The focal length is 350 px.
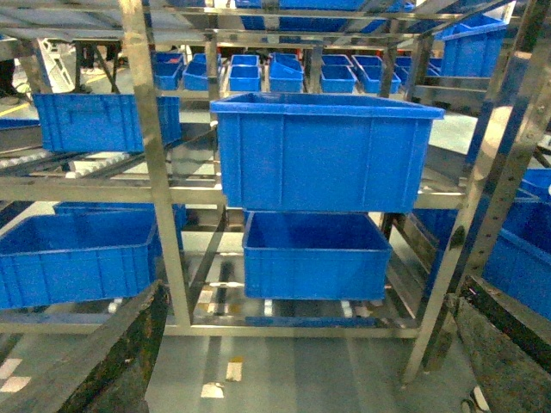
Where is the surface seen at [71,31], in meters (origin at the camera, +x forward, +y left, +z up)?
(1.049, 0.645, 0.560)

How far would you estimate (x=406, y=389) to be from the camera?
3.528 ft

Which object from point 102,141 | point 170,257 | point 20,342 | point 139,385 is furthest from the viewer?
point 20,342

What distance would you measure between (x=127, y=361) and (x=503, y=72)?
77.0 centimetres

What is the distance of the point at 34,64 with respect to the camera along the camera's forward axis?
1.185m

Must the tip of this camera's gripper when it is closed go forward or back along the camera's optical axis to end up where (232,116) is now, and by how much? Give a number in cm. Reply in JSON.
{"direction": "forward", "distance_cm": 41.6}

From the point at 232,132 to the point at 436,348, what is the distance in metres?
0.926

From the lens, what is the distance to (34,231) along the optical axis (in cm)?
112.4

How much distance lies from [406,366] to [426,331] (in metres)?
0.158

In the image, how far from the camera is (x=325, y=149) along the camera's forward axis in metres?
0.539

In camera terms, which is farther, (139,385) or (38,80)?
(38,80)

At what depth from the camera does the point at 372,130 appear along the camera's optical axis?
523 mm

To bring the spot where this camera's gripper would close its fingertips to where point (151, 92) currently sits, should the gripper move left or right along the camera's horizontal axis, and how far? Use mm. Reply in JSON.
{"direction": "left", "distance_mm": 242}

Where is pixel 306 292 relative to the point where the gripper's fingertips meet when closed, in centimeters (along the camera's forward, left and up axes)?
(92.7, -5.9, -20.7)

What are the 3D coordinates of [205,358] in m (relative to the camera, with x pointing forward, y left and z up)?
(1.161, 0.263, -0.484)

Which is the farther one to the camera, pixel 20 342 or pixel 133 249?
pixel 20 342

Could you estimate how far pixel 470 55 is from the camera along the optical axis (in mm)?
1141

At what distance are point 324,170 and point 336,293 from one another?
0.576 meters

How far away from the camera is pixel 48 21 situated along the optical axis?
94.2 centimetres

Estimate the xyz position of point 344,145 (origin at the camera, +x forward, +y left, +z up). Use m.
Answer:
(0.537, -0.094, 0.106)

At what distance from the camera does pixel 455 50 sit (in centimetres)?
122.6

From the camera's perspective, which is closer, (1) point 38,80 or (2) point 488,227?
(2) point 488,227

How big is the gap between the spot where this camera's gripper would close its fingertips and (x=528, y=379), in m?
0.053

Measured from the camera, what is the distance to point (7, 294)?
909 mm

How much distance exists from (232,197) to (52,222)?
0.880 metres

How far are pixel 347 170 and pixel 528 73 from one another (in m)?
0.427

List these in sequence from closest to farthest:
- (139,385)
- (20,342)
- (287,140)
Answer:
(139,385) < (287,140) < (20,342)
